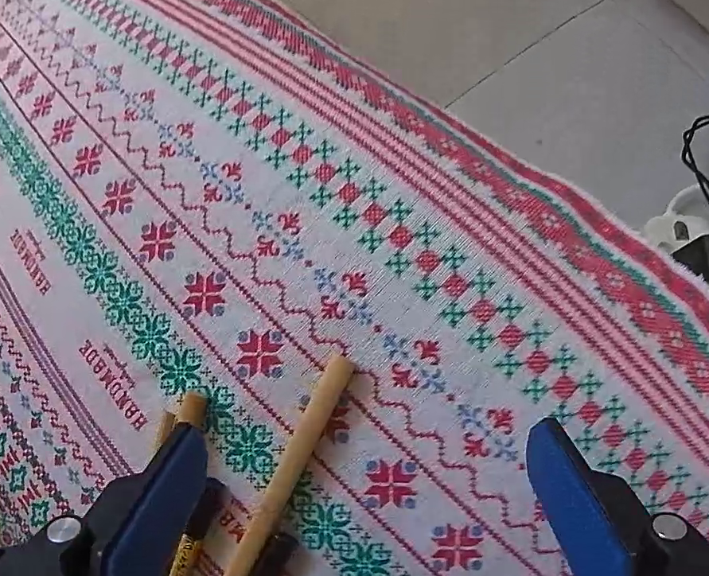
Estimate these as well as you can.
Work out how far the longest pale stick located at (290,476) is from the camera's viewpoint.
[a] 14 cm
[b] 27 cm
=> [a] 14 cm
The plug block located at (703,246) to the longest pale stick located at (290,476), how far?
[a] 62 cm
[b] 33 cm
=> [b] 33 cm
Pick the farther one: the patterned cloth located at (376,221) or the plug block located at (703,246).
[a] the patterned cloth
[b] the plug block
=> [b] the plug block
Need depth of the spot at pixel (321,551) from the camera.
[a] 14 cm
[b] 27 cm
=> [a] 14 cm
